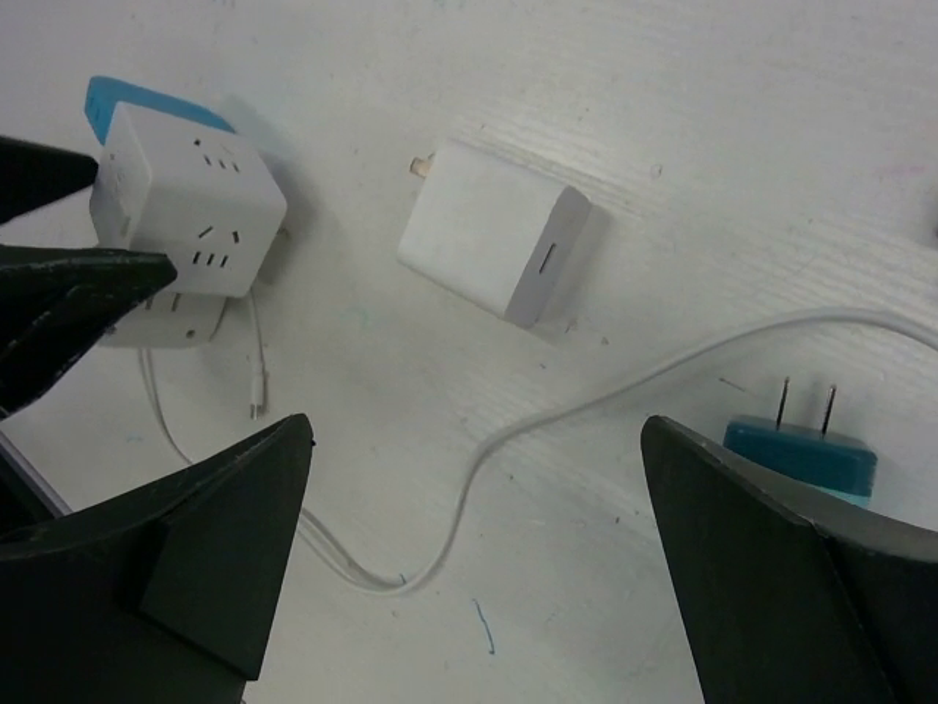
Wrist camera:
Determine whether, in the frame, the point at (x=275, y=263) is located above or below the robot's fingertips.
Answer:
above
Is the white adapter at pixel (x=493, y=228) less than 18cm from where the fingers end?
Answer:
yes
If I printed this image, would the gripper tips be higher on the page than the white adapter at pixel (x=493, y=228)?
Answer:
no
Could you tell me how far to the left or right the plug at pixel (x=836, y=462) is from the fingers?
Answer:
right: 10.3cm
